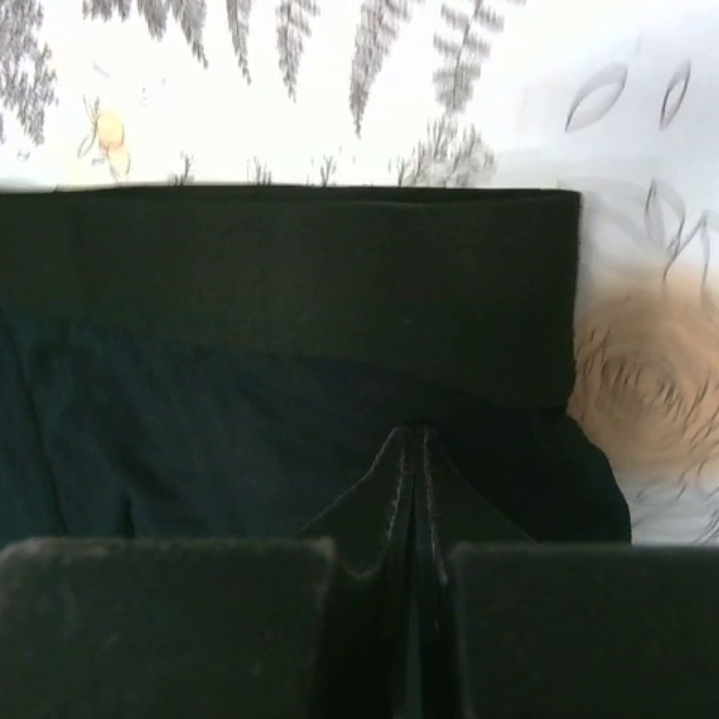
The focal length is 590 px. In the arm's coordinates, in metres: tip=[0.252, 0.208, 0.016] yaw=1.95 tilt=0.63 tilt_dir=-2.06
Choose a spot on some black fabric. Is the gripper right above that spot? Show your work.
Black fabric: at (102, 420)
Spot straight below the gripper: (416, 441)
Error right in the image ≈ -0.120 m
Error up in the image ≈ -0.020 m (measured parallel to the ground, though from here the point appears above the landing spot)
Image right, in the arm's axes = (cos(yaw), sin(yaw)) = (cos(1.95), sin(1.95)) = (-0.370, 0.929)
Image up, in the arm's axes = (-sin(yaw), cos(yaw)) = (-0.929, -0.370)
Move = error right * image right + error up * image up = -0.120 * (-0.370, 0.929) + (-0.020) * (-0.929, -0.370) = (0.063, -0.104) m
New position = tip + move = (0.252, 0.208) + (0.063, -0.104) = (0.315, 0.104) m
Length of the move = sqrt(0.063^2 + (-0.104)^2) = 0.122 m
Lined up (within 0.02 m)? 0.122 >= 0.02, so no
